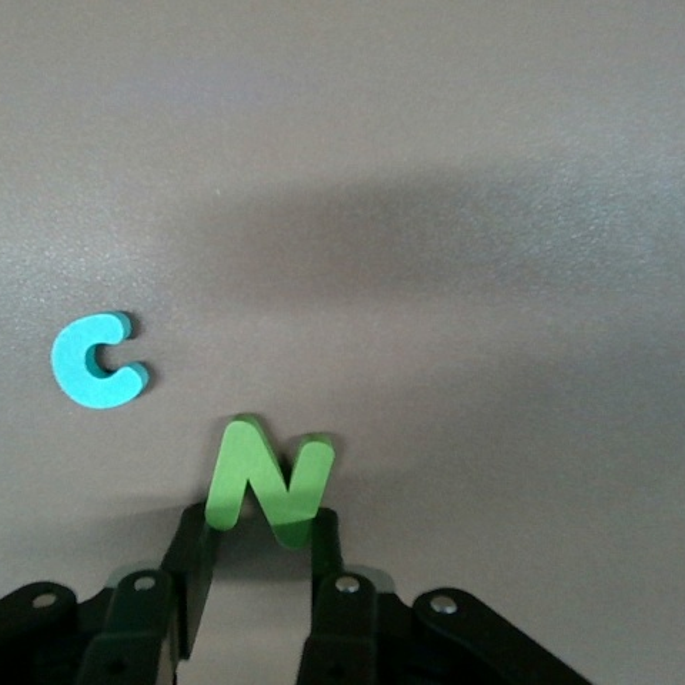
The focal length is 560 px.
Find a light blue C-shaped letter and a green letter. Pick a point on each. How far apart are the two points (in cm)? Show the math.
Light blue C-shaped letter: at (97, 388), depth ≈ 14.3 cm
Green letter: at (247, 460), depth ≈ 14.6 cm
Difference in the image plane ≈ 4.3 cm
Depth difference = 14.6 - 14.3 = 0.3 cm
Total distance = √(difference in the image plane² + depth difference²) = √(4.3² + 0.3²) = 4.3 cm
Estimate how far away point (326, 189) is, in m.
0.143
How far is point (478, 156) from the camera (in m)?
0.142
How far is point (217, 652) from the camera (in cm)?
16.3
